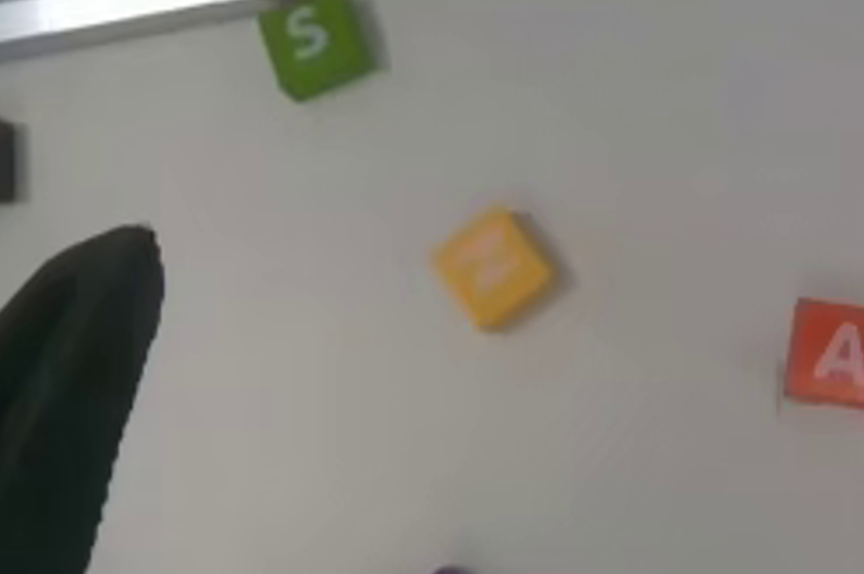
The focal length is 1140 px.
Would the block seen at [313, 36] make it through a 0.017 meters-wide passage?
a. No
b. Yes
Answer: a. No
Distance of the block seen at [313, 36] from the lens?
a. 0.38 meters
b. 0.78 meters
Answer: a. 0.38 meters
